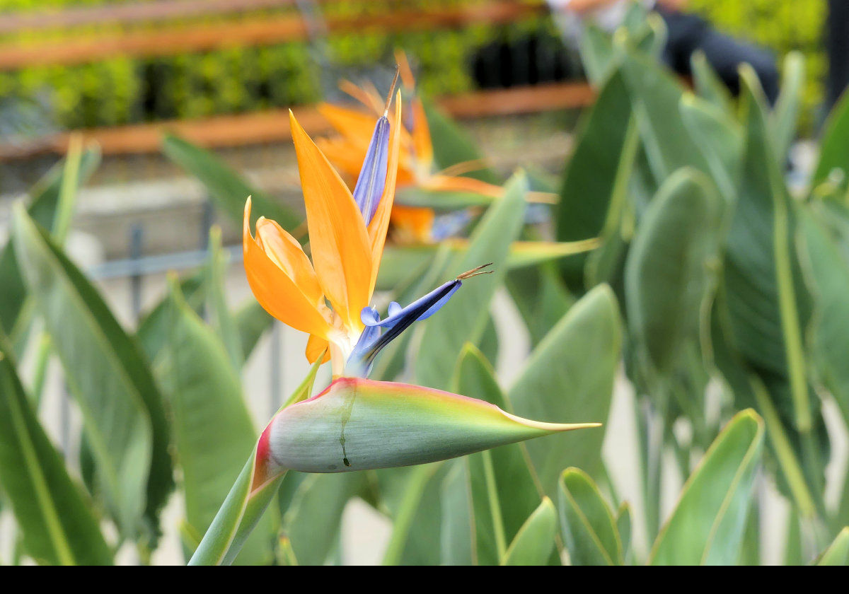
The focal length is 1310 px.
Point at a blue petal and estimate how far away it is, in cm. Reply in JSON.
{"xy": [393, 326], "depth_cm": 66.6}
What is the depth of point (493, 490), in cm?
99.3
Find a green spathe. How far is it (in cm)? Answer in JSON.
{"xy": [390, 428], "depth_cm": 62.1}
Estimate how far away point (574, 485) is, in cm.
93.3
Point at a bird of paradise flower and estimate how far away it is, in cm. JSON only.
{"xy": [349, 346], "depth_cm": 69.2}
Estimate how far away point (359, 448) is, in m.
0.628
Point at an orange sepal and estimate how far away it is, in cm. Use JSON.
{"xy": [334, 232], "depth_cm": 66.0}
